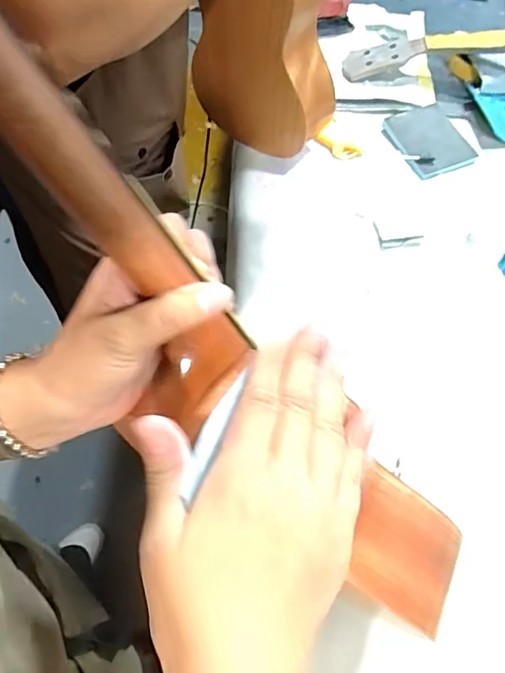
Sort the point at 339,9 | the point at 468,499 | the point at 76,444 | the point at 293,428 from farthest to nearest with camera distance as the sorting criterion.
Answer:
the point at 76,444
the point at 339,9
the point at 468,499
the point at 293,428

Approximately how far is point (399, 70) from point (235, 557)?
2.640 feet

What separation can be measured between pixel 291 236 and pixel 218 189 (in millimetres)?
1091

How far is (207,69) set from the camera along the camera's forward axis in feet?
2.05

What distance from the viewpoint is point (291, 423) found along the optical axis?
221 mm

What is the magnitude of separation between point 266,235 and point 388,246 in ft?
0.52

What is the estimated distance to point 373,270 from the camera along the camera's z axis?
2.011 feet

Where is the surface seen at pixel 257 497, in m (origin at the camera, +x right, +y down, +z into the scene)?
(0.002, 0.063, 0.199)

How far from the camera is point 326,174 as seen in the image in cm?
68.4

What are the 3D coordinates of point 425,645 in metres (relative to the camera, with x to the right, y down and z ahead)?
(0.150, 0.268, 0.457)

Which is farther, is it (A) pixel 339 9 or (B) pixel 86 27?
(A) pixel 339 9

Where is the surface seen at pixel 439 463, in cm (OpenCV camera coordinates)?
(19.7, 13.2, 53.7)

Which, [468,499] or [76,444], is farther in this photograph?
[76,444]

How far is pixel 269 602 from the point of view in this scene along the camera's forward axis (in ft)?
0.62

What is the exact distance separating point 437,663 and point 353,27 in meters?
0.92

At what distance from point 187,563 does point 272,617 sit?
3.6cm

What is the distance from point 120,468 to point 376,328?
2.791 feet

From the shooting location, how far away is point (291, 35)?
53.5 cm

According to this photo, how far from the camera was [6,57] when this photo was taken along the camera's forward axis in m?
0.14

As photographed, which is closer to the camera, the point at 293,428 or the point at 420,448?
the point at 293,428

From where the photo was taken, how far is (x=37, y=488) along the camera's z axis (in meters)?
1.19

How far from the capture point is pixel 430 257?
0.63 meters

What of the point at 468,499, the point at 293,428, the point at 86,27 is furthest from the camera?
the point at 468,499
